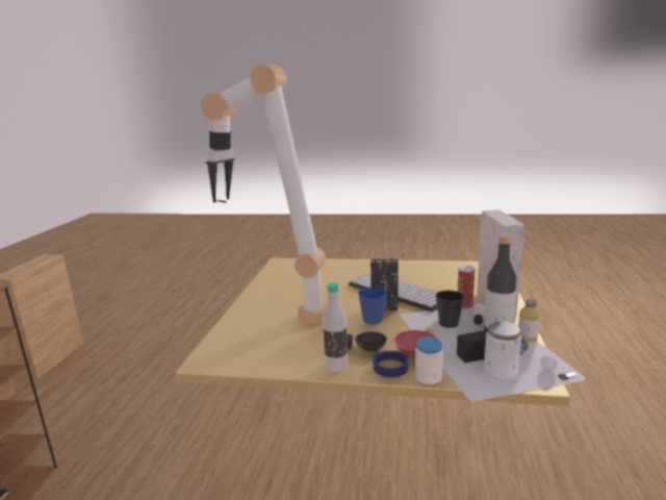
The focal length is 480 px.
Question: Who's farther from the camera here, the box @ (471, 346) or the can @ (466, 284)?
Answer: the can

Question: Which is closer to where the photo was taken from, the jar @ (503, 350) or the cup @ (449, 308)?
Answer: the jar

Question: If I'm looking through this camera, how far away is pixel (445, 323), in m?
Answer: 1.43 m

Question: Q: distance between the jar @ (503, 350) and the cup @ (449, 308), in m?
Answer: 0.28 m

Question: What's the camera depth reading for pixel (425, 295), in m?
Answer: 1.63 m

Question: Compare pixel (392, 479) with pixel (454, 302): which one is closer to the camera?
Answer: pixel (454, 302)

